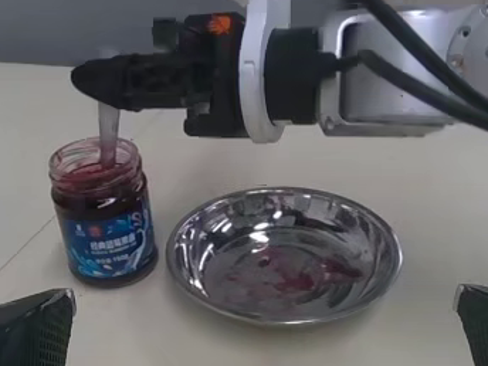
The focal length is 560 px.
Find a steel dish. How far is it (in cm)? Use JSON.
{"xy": [287, 256], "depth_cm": 36.0}
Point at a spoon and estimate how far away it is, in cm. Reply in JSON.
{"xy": [109, 134], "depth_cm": 32.1}
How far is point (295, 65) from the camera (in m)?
0.248
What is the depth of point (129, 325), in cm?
32.0
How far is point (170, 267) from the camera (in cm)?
32.8
